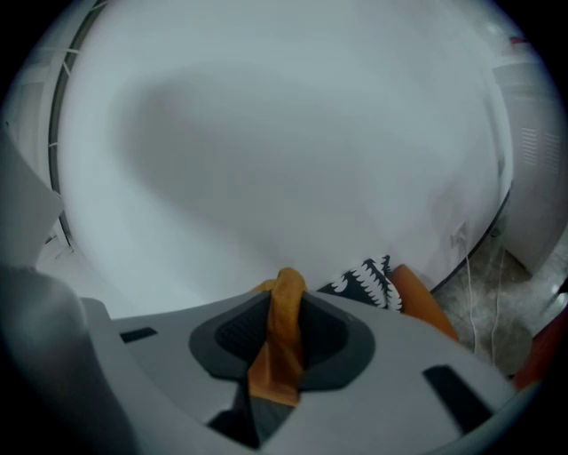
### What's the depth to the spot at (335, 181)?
Roughly 9.4 inches.

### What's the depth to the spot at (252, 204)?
Roughly 10.6 inches.

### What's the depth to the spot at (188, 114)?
Roughly 7.5 inches.

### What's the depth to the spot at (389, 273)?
Roughly 13.1 inches.

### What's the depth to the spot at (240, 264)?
Roughly 13.5 inches.

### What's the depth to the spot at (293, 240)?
Roughly 11.8 inches.

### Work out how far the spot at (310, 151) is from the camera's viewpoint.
Approximately 8.6 inches.

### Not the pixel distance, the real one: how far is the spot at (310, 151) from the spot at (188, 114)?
It comes to 10.2 inches.

